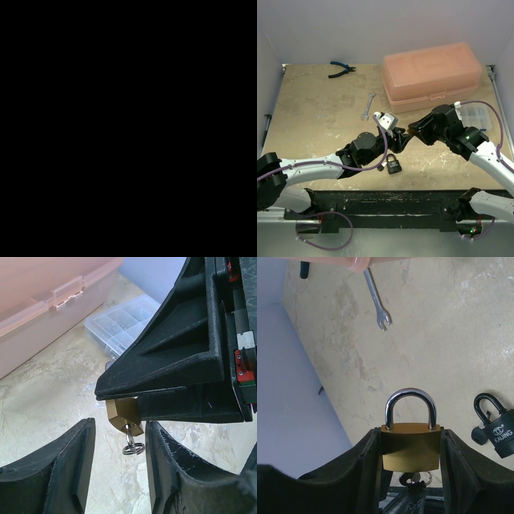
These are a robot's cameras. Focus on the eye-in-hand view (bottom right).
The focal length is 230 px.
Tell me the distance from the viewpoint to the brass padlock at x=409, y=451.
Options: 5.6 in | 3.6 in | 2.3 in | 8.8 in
5.6 in
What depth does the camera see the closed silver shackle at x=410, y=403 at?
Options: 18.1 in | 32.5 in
18.1 in
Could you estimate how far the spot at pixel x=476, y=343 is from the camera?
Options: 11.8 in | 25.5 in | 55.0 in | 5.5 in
11.8 in
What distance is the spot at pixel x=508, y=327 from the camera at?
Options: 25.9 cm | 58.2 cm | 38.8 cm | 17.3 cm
25.9 cm
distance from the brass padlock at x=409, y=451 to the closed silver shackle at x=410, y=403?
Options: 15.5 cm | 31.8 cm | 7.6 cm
31.8 cm
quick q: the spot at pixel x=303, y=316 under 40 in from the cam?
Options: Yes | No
Yes
